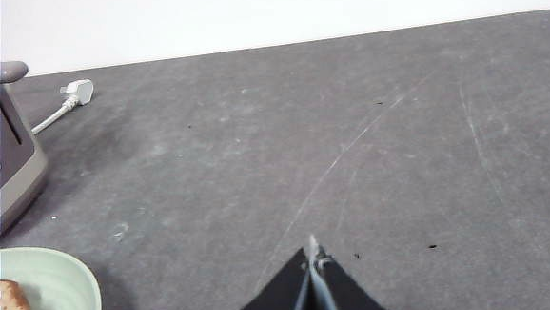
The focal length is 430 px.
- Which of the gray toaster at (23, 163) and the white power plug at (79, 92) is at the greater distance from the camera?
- The white power plug.
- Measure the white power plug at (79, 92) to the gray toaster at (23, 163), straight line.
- Approx. 0.257 m.
